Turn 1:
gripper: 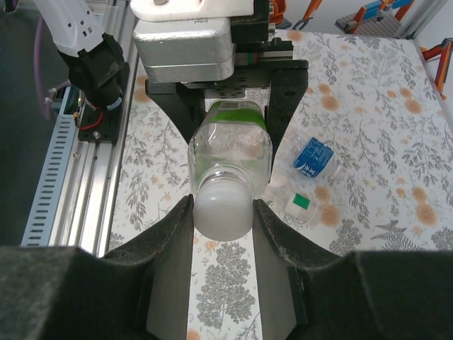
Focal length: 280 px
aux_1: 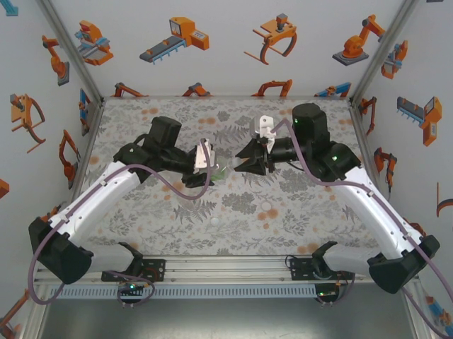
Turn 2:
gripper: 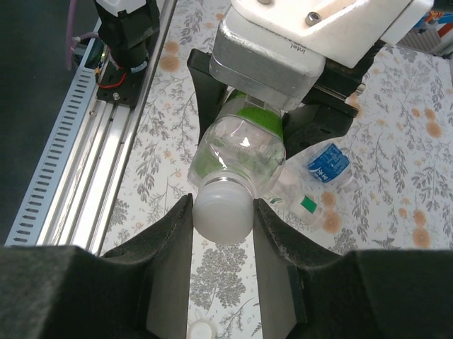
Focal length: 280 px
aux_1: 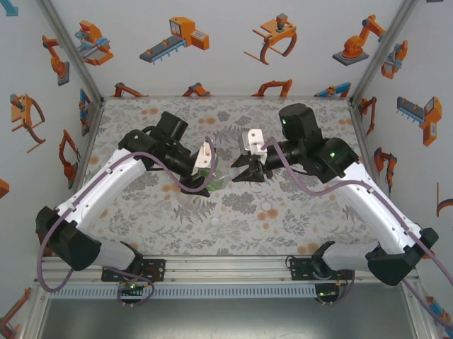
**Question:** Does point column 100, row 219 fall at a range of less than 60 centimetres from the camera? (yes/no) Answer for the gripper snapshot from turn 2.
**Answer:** Yes

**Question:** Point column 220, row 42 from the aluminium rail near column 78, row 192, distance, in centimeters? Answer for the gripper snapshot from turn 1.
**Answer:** 45.5

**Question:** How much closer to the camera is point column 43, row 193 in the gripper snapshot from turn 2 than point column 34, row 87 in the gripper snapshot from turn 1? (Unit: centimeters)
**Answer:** 12.9

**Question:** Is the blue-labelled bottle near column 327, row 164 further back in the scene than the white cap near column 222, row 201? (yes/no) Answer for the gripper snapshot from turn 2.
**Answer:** Yes

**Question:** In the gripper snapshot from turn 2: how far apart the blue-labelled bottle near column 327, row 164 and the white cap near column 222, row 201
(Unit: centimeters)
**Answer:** 39.4

